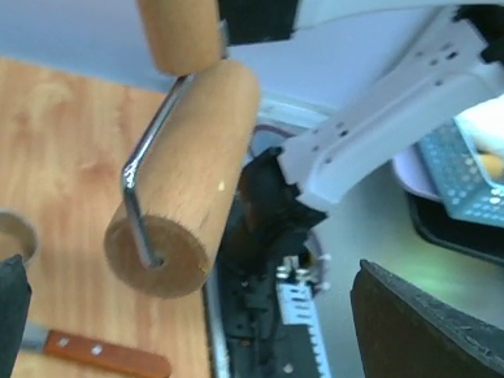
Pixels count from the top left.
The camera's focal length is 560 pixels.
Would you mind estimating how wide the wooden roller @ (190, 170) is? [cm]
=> 2.7
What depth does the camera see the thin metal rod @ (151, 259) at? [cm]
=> 14.3
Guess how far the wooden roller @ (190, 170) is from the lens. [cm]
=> 15.0
